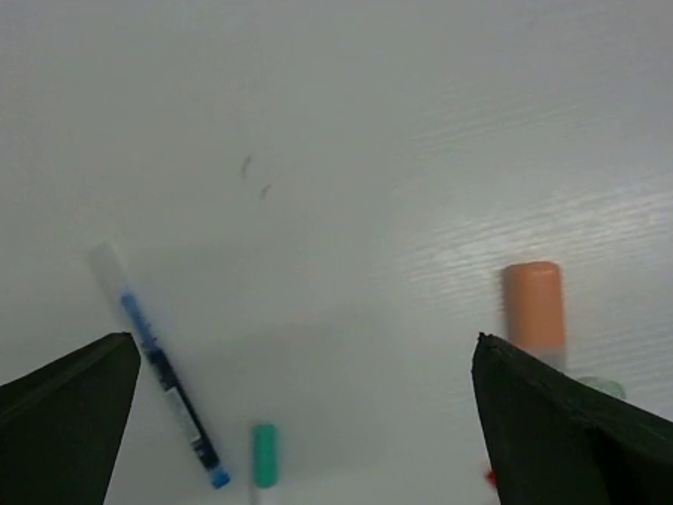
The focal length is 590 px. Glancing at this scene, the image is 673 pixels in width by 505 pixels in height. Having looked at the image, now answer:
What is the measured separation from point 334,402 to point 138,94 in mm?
195

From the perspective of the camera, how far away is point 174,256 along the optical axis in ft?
1.03

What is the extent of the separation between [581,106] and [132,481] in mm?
309

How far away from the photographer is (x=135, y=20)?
320mm

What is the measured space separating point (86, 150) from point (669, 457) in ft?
1.03

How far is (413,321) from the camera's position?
31.0 centimetres

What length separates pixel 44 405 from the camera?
100 mm

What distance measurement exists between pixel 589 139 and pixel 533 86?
4.0 cm

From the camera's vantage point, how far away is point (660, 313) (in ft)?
1.01

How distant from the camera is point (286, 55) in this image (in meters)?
0.32

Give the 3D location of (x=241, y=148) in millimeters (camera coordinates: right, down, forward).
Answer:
(-51, -55, 316)

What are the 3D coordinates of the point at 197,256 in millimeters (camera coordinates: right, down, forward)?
(-74, 2, 313)

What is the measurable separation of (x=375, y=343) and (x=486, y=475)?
0.293ft

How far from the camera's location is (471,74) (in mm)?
315

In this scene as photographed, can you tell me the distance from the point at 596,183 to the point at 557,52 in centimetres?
7.2

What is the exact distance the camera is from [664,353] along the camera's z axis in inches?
12.08

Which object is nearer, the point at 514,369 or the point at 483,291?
the point at 514,369

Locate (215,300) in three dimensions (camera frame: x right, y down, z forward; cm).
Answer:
(-6.4, 2.5, 31.2)

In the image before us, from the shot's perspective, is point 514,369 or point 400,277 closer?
point 514,369

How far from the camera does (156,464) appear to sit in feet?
1.01
